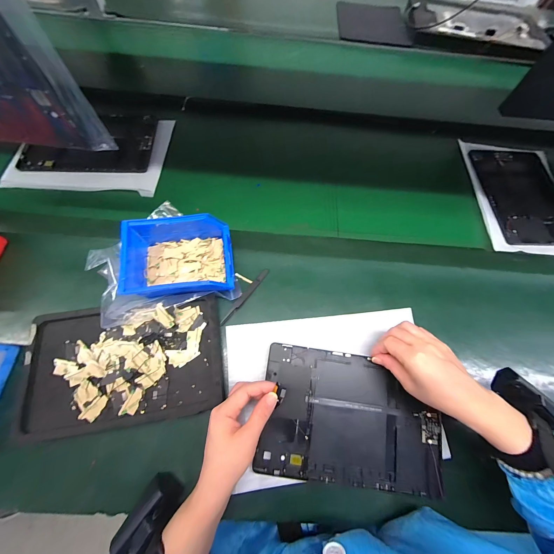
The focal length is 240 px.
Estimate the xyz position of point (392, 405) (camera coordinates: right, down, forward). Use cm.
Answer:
(15.6, 17.4, 33.0)

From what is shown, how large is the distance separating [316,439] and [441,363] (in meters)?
0.180

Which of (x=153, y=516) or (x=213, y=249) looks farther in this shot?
(x=213, y=249)

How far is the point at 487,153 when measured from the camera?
549 mm

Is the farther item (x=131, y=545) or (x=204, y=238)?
(x=204, y=238)

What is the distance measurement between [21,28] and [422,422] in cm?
56.2

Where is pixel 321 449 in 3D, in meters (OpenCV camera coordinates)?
(0.058, 0.222, 0.314)

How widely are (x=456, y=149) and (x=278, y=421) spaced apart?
66.9 centimetres

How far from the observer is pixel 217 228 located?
0.391 meters

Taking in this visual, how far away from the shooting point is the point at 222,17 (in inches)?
33.01

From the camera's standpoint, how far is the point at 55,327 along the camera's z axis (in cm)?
36.0

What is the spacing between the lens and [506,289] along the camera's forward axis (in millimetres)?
410

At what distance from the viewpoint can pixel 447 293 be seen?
15.76 inches

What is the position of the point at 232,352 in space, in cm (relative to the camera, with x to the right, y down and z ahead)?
(-6.5, 11.1, 35.8)

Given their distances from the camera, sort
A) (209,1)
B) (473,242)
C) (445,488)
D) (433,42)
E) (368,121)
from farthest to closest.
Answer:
(209,1), (433,42), (368,121), (473,242), (445,488)

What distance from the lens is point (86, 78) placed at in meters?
0.750

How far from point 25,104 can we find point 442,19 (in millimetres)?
1065

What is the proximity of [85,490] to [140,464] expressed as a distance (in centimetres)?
7.1

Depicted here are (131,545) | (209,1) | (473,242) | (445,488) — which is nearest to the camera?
(131,545)

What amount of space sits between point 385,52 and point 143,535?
1133 mm

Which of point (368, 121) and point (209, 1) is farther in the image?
point (209, 1)

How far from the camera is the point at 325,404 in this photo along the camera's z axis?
327 millimetres

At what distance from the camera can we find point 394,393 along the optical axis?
33.5 cm
